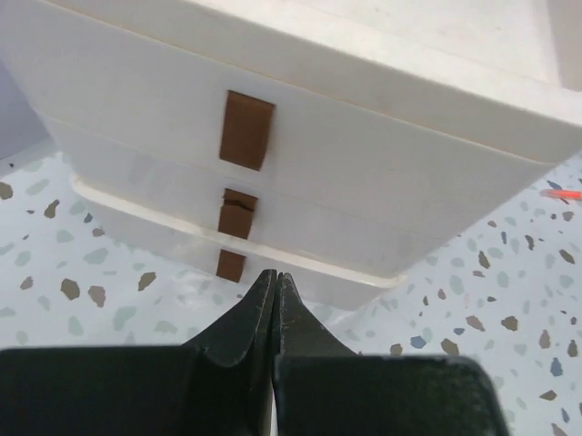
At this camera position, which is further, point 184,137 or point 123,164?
point 123,164

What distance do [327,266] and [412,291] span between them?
0.139 metres

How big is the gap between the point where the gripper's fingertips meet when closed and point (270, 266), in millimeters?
120

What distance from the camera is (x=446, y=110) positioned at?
0.120 m

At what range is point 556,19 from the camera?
16.8 centimetres

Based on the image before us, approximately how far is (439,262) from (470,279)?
0.037 meters

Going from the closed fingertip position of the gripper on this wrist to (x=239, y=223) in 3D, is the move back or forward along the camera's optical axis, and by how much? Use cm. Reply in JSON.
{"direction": "forward", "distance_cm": 6.8}

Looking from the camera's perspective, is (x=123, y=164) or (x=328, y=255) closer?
(x=123, y=164)

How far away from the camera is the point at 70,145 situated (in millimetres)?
202

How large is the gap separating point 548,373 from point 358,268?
9.77 inches

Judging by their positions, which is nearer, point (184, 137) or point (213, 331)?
point (213, 331)

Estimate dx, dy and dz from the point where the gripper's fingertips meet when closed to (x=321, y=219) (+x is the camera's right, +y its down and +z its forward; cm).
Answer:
(2.2, -2.5, 5.5)

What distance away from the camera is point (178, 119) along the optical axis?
0.158 meters

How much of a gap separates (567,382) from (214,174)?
0.389 metres

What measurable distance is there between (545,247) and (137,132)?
1.464ft

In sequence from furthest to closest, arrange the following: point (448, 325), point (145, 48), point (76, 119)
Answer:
point (448, 325)
point (76, 119)
point (145, 48)

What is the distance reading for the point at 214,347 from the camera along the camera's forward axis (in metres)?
0.073

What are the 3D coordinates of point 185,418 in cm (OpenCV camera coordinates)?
(-1.1, 2.0, 3.6)

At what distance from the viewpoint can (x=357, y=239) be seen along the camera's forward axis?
0.216 metres

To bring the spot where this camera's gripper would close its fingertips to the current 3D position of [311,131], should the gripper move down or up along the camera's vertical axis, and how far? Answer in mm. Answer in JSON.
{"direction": "up", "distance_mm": 61}

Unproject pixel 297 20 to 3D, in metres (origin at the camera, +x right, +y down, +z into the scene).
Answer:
(0.000, -0.064, 0.111)

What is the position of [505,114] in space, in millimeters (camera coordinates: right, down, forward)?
(69, -35, 116)

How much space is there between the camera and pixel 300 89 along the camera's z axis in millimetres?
126

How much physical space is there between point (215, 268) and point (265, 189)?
0.143 metres

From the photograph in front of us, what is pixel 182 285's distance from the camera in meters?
0.316

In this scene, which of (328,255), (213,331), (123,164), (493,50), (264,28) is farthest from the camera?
(328,255)

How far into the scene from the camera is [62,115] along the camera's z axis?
178 millimetres
